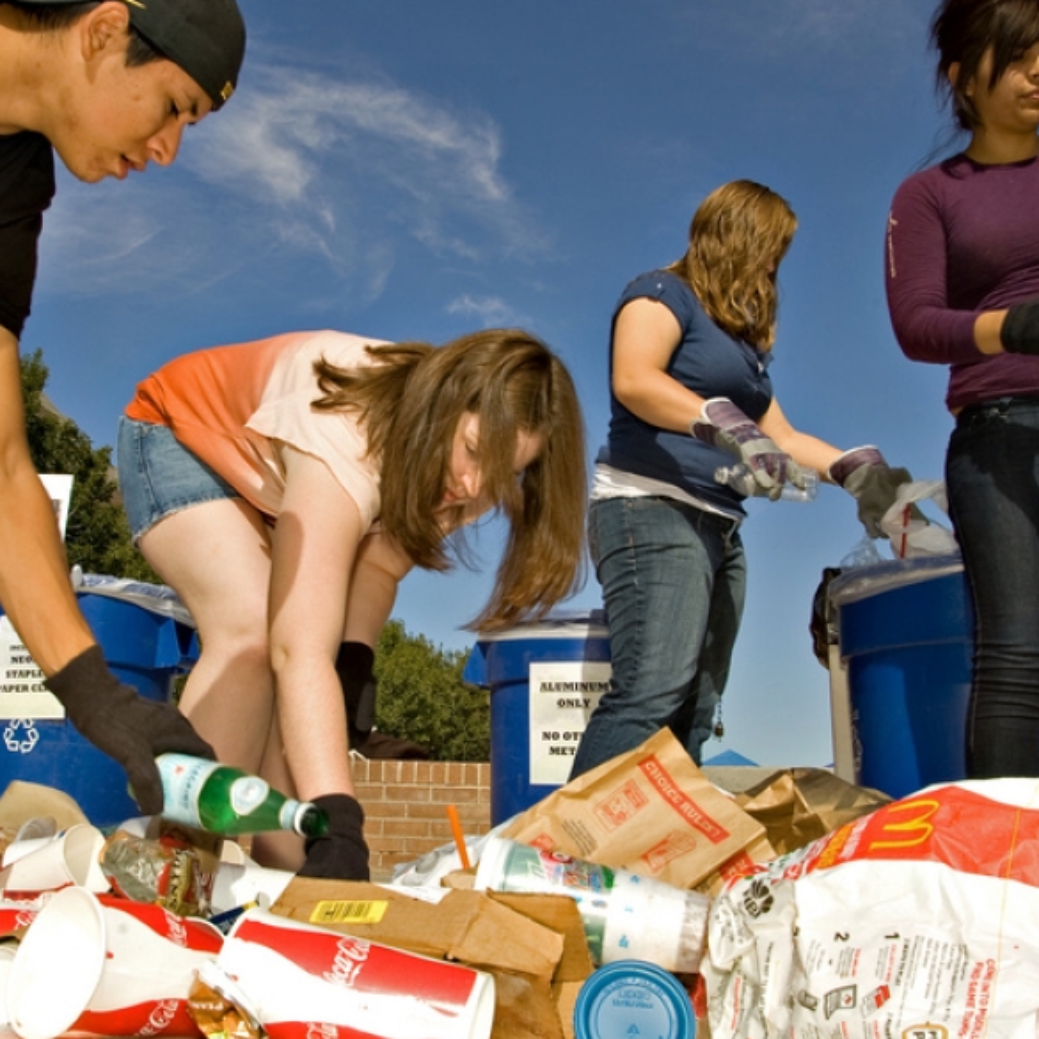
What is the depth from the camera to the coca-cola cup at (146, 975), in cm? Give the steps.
Edge pixels: (158, 906), (131, 1036)
Physical span across the view ≈ 14.3 cm
Span in the image = √((158 - 131)² + (1036 - 906)²) = 133 px
Focal length ≈ 1270 px
Depth = focal length · physical span / span in the image = 1270 · 14.3 / 133 = 136.5 cm
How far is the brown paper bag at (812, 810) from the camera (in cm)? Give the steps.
Edge pixels: (775, 851), (886, 796)
Physical span across the view ≈ 19.9 cm
Span in the image = √((886 - 775)² + (851 - 796)²) = 124 px
Depth = focal length · physical span / span in the image = 1270 · 19.9 / 124 = 203.8 cm
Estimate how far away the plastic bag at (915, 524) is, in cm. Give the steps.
Edge pixels: (880, 525), (950, 525)
Physical span across the view ≈ 15.2 cm
Span in the image = 950 - 880 = 70 px
Depth = focal length · physical span / span in the image = 1270 · 15.2 / 70 = 275.8 cm
